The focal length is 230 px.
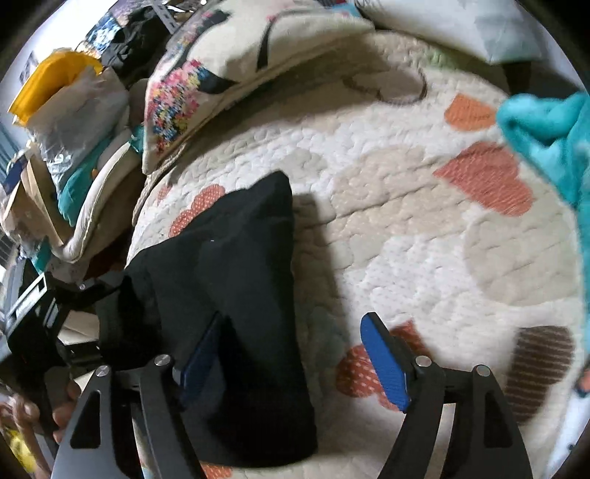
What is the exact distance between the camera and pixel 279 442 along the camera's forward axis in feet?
0.294

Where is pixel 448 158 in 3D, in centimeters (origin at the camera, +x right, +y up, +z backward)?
(14.0, 8.5, -15.4)

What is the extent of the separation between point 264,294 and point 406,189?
0.449 ft

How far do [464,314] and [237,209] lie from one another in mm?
181

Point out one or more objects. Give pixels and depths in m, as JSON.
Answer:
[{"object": "pants", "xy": [239, 295], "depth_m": 0.126}]

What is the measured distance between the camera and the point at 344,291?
0.154 meters

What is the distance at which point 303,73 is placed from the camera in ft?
0.868

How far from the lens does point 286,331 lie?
0.114 meters

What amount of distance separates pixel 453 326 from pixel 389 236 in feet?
0.261

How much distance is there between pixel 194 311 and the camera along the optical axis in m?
0.134

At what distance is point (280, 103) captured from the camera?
0.882 ft

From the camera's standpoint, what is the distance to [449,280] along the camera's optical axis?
0.124 metres

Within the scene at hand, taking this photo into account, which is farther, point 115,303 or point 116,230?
point 116,230

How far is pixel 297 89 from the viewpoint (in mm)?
265

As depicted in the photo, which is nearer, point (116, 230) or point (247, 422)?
point (247, 422)

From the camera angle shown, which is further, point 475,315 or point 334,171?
point 334,171

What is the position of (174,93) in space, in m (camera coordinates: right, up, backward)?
(-0.158, 0.217, -0.218)
